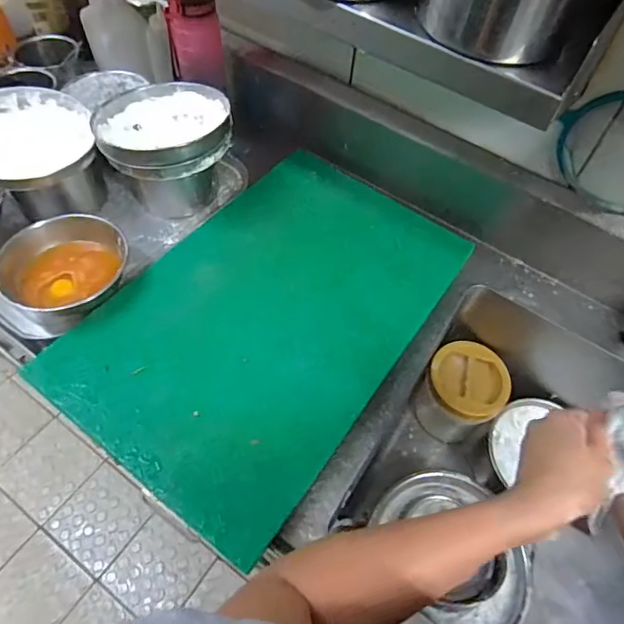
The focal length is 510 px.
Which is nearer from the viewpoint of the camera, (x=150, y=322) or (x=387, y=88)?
(x=150, y=322)

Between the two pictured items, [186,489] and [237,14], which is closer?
[186,489]

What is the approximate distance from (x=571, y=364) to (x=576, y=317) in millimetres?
83

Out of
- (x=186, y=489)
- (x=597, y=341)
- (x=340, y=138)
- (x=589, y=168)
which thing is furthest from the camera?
(x=340, y=138)

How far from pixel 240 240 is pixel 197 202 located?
0.452 feet

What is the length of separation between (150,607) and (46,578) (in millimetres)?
254

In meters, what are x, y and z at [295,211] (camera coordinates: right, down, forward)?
(-0.027, -0.173, 0.847)

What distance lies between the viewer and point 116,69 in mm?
888

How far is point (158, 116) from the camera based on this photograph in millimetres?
809

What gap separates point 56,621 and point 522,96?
1.42m

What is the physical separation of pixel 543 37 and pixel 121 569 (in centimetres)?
140.4

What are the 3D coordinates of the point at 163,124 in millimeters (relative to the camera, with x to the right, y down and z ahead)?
(-242, -309, 809)

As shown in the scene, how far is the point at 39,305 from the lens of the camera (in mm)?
706

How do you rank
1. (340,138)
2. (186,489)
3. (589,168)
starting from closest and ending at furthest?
(186,489)
(589,168)
(340,138)

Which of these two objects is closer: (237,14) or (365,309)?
(365,309)

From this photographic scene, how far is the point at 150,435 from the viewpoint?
634mm

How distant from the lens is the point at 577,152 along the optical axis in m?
0.68

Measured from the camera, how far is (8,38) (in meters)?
0.92

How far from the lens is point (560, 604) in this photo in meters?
0.85

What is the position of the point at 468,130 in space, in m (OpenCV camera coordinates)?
(0.253, -0.294, 0.779)

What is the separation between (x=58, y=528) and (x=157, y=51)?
3.774ft

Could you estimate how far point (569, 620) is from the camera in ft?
2.75

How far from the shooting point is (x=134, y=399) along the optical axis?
0.66 m
